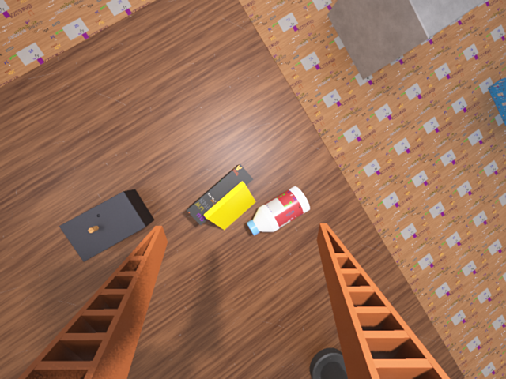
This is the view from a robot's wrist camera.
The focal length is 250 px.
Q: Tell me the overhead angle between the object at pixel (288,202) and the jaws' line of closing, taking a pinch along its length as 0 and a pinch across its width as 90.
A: 29 degrees
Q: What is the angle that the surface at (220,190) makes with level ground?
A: 0 degrees
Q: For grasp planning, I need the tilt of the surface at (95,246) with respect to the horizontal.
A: 0 degrees
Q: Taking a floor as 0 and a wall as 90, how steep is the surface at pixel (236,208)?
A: 58 degrees
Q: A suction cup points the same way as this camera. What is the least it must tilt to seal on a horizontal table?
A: 10 degrees
